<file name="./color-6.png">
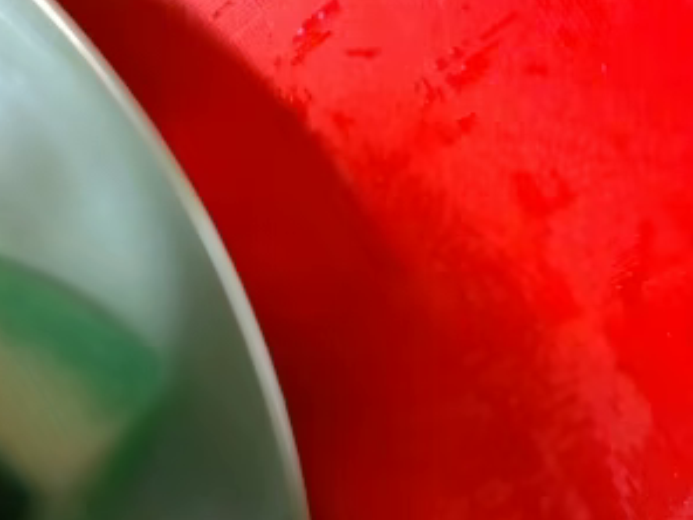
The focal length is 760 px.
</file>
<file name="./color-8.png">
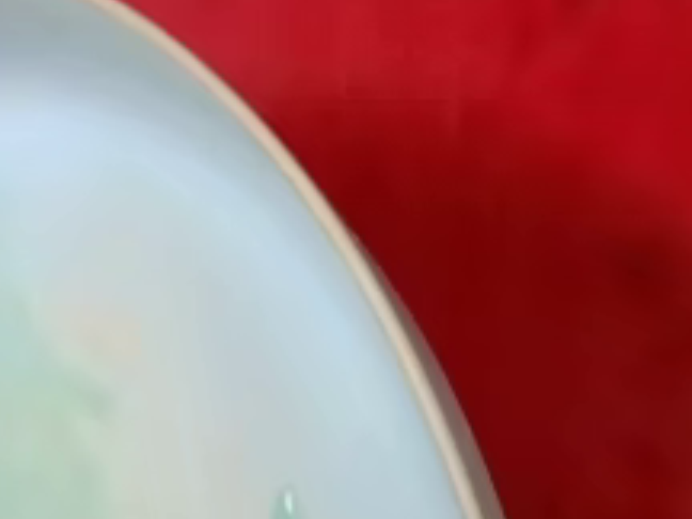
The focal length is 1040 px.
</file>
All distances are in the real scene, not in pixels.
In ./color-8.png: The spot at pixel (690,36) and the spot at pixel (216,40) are 8.7 cm apart.
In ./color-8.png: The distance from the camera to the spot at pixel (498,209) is 19.0 cm.
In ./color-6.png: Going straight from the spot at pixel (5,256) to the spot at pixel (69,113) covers 2.0 cm.
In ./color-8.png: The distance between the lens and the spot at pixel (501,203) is 19.0 cm.
